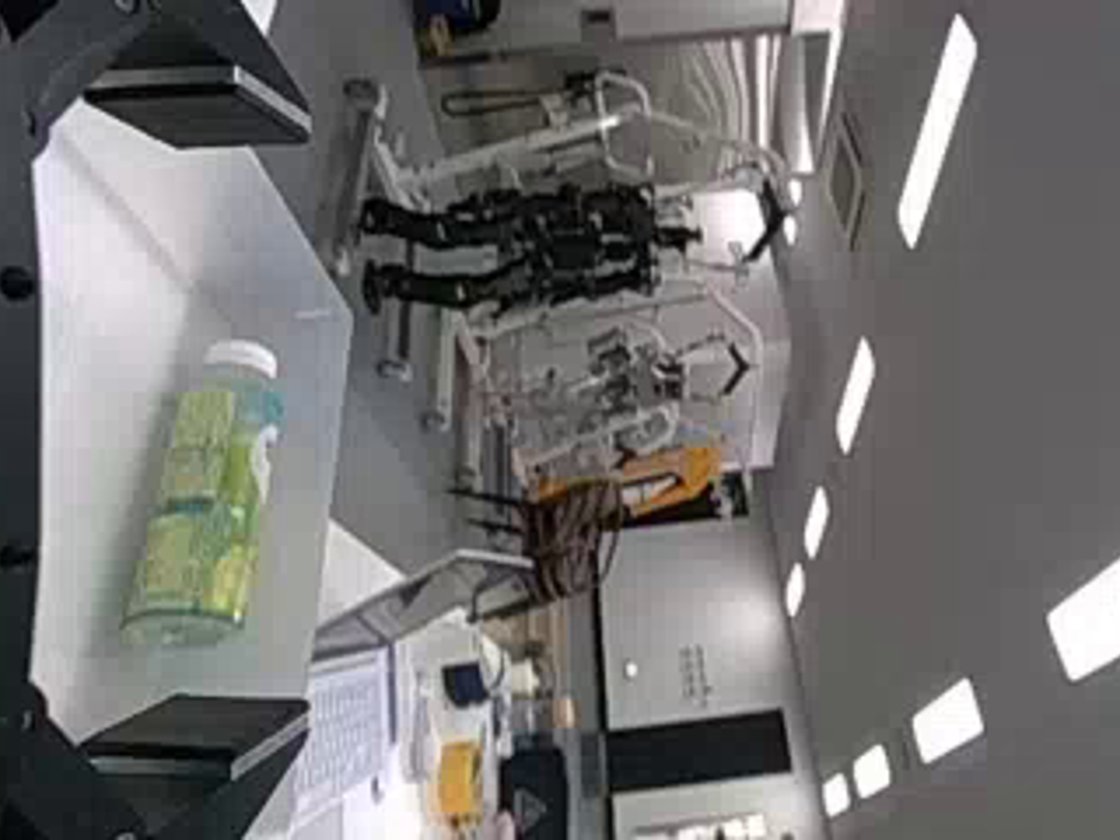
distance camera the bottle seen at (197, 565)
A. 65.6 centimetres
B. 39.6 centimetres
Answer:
B
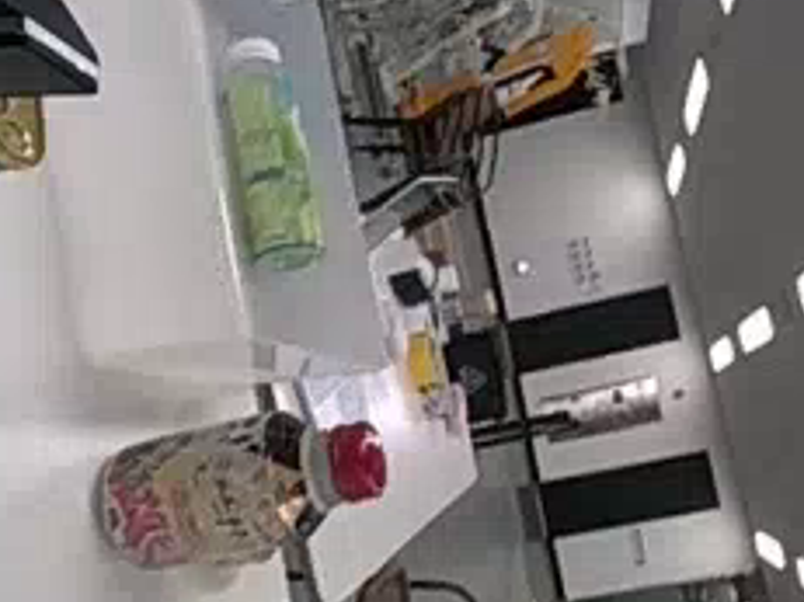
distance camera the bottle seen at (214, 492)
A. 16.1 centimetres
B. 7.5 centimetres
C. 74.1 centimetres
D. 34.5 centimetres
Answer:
D
